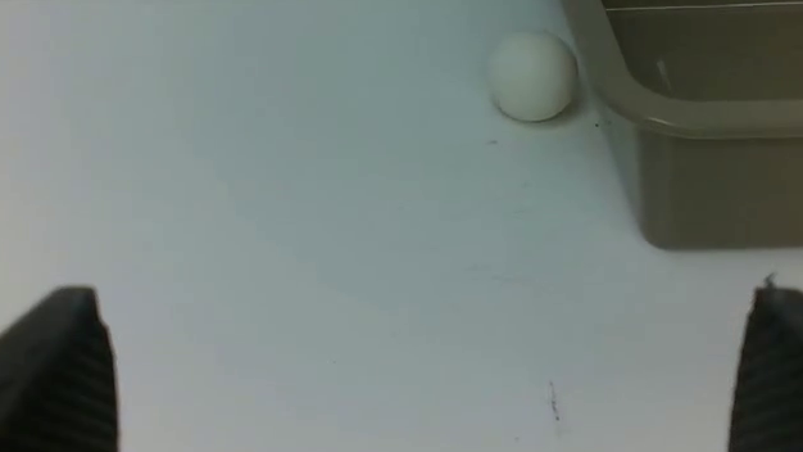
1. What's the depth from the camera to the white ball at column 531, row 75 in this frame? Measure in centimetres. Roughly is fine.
51
